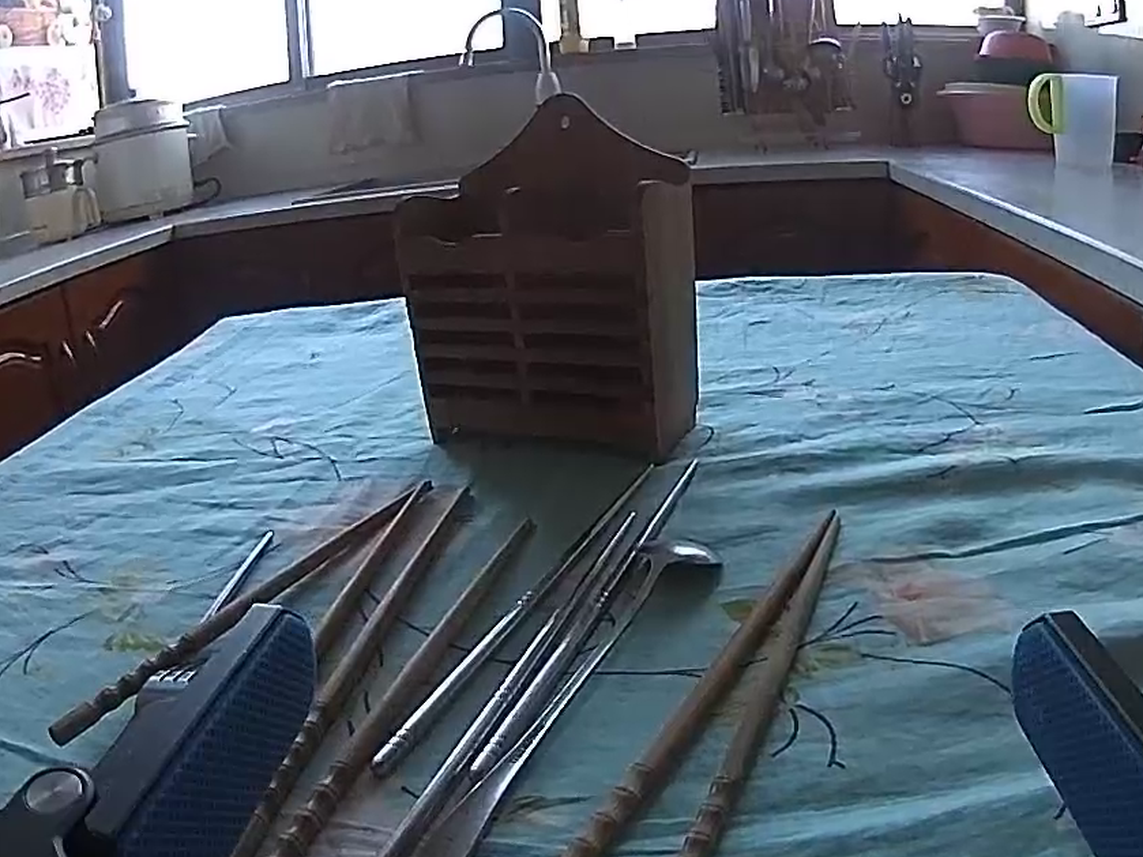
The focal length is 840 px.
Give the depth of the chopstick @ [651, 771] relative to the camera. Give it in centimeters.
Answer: I'd estimate 21.1 centimeters.
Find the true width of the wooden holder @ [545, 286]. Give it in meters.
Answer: Just about 0.158 meters.
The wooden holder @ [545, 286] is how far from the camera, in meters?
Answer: That's 0.409 meters.
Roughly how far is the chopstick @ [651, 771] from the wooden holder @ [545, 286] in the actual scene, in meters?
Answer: That's roughly 0.254 meters.
